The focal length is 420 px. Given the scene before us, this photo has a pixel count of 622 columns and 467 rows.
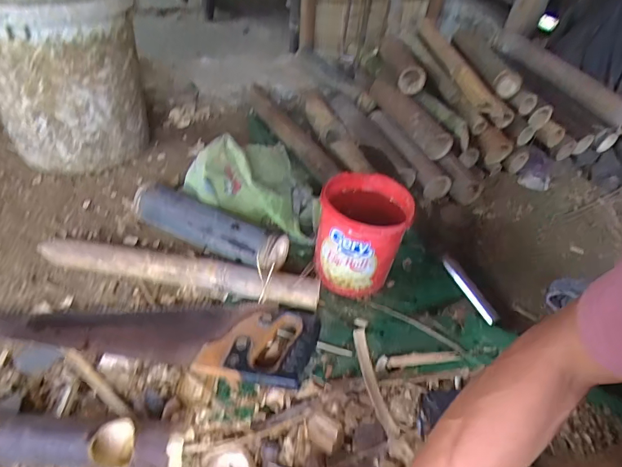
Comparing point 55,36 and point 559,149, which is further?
point 559,149

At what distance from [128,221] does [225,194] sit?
0.177 meters

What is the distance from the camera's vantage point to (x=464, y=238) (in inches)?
31.43

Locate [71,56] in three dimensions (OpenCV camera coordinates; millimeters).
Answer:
(-387, -286, 684)

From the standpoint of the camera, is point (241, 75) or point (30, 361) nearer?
point (30, 361)

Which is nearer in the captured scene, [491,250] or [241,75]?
[491,250]

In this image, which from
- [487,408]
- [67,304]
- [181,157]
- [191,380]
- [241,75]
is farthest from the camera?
[241,75]

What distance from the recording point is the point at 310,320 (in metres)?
0.592

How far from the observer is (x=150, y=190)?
722 millimetres

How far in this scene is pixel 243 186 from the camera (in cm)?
75.5

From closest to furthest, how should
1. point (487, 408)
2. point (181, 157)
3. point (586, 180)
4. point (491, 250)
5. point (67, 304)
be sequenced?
point (487, 408) < point (67, 304) < point (491, 250) < point (181, 157) < point (586, 180)

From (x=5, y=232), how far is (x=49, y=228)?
0.069 metres

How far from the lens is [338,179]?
69.9 centimetres

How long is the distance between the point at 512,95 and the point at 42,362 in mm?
1055

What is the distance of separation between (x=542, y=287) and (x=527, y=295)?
1.84 inches

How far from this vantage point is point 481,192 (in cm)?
91.8

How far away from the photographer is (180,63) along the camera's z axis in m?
1.178

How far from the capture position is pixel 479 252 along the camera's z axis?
31.01 inches

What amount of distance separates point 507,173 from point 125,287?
0.861 meters

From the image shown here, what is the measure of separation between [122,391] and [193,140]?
0.585 metres

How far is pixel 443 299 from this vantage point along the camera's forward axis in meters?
0.708

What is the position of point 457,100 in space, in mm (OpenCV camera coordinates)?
(342, -311, 986)

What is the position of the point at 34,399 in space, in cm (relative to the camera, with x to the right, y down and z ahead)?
(-35.1, 21.0, 53.7)
